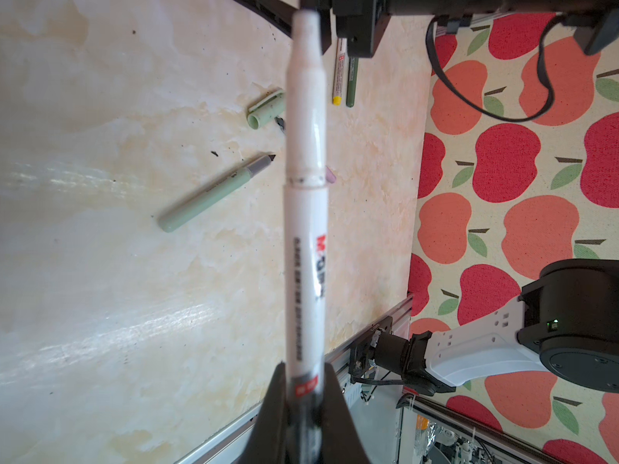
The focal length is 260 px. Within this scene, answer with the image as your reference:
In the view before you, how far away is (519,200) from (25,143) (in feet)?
2.77

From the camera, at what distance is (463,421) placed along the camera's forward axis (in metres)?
0.71

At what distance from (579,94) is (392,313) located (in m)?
0.62

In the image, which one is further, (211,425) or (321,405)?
(211,425)

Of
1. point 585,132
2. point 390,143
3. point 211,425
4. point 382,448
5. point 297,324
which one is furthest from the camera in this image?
point 382,448

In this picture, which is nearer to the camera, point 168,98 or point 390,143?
point 168,98

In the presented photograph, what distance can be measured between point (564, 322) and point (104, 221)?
1.210ft

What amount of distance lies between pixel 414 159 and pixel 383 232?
248 millimetres

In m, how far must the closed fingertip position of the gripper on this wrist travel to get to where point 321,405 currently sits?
0.02

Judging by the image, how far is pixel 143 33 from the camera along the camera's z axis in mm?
154

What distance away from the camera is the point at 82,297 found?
0.14 m

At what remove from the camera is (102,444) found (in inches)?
6.38

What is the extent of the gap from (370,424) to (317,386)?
2.128 feet

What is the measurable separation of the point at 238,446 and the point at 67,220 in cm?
24.9

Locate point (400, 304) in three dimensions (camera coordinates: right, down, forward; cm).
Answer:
(23.4, 17.6, 68.5)

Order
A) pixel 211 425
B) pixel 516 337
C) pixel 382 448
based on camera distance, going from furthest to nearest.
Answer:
pixel 382 448, pixel 516 337, pixel 211 425

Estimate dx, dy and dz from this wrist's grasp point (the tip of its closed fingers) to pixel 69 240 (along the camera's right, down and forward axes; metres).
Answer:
(-0.127, -0.045, 0.043)

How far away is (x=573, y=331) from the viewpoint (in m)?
0.23

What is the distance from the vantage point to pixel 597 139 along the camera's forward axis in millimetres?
579

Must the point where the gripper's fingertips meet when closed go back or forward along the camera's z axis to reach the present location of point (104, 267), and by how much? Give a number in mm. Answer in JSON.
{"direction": "forward", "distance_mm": 57}

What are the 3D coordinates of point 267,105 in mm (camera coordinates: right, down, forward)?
(-38, -107, 232)

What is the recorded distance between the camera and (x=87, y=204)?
0.466 feet

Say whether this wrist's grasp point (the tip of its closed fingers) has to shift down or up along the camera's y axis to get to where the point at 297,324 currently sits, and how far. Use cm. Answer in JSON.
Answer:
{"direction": "up", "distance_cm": 2.9}

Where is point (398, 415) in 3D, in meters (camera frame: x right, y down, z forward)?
(0.264, 0.513, 0.794)

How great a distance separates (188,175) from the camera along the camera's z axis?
188 mm

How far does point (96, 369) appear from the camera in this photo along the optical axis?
15.5cm

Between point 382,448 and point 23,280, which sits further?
point 382,448
